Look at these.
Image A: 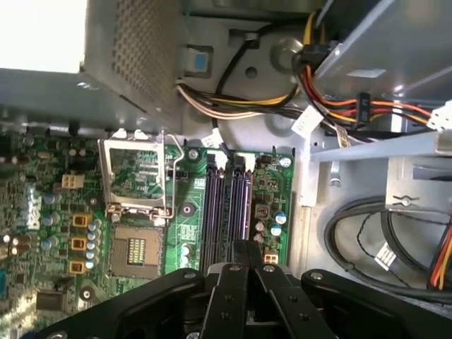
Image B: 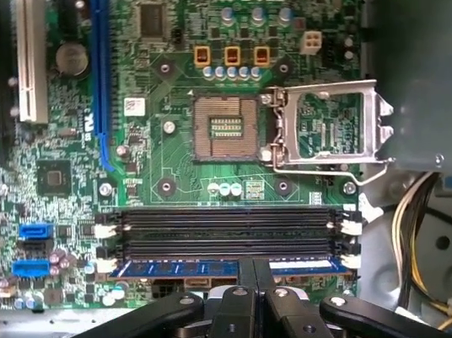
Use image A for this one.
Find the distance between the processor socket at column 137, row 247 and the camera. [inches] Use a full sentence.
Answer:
By my estimate, the processor socket at column 137, row 247 is 8.7 inches from the camera.
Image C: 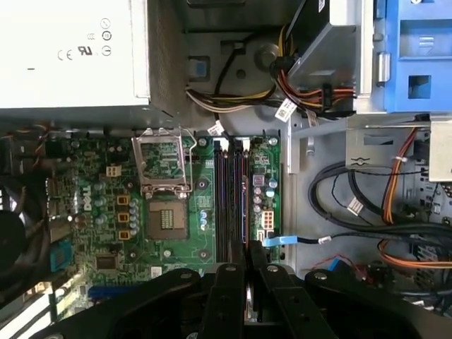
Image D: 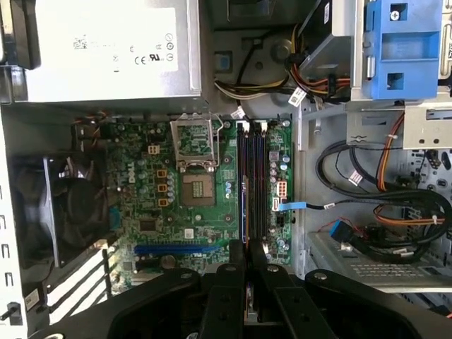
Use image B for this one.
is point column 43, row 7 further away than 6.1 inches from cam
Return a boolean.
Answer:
True
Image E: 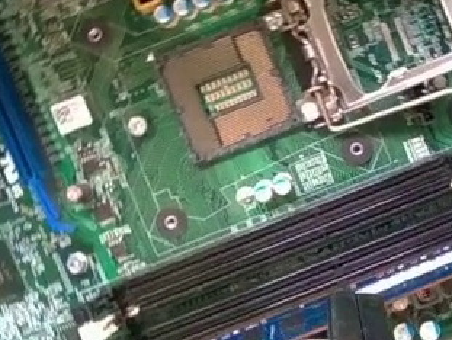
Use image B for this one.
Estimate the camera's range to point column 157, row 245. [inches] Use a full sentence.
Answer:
The photo places point column 157, row 245 at a depth of 8.3 inches.
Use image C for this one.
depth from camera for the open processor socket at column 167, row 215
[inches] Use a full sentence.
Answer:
The open processor socket at column 167, row 215 appears at a camera distance of 11.5 inches.
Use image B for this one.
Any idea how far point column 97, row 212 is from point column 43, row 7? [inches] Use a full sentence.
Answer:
The real-world distance between point column 97, row 212 and point column 43, row 7 is approximately 5.2 inches.
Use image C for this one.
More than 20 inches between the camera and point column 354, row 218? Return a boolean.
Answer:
False
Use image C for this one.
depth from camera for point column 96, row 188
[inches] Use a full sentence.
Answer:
Point column 96, row 188 has a depth from the camera of 11.2 inches.
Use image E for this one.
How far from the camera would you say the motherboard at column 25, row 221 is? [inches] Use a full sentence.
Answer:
The camera is separated from the motherboard at column 25, row 221 by 9.1 inches.
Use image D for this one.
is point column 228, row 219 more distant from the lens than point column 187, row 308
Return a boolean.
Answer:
True
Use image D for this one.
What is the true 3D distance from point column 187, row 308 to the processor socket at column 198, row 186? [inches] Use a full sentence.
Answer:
Between point column 187, row 308 and the processor socket at column 198, row 186, the distance is 9.9 inches.
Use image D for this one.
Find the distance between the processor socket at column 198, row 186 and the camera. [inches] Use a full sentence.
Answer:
The estimated depth of the processor socket at column 198, row 186 from the camera is 13.9 inches.
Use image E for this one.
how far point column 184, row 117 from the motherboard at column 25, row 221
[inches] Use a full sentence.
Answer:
Measured point to point, point column 184, row 117 and the motherboard at column 25, row 221 are 2.9 inches apart.
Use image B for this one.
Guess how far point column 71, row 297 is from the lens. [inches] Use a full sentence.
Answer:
Point column 71, row 297 lies at roughly 8.5 inches from the camera.
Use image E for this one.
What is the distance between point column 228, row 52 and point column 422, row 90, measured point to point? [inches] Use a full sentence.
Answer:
Between point column 228, row 52 and point column 422, row 90, the distance is 2.8 inches.
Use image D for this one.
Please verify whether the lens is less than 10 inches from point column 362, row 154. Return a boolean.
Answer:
False
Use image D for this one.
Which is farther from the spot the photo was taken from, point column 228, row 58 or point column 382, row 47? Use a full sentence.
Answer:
Of point column 228, row 58 and point column 382, row 47, the camera is farther from point column 228, row 58.
